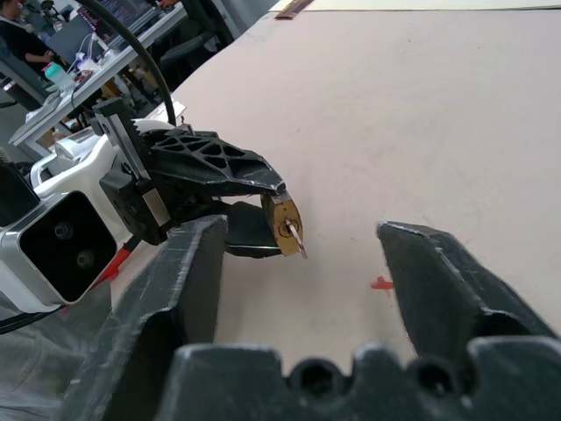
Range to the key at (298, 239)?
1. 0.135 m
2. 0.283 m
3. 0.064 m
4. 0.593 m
1. 0.135 m
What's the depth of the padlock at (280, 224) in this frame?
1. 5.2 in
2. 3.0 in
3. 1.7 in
1. 5.2 in
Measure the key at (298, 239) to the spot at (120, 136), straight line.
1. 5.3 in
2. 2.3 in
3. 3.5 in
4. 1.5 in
3. 3.5 in
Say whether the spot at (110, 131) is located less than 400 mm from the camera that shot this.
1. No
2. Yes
2. Yes
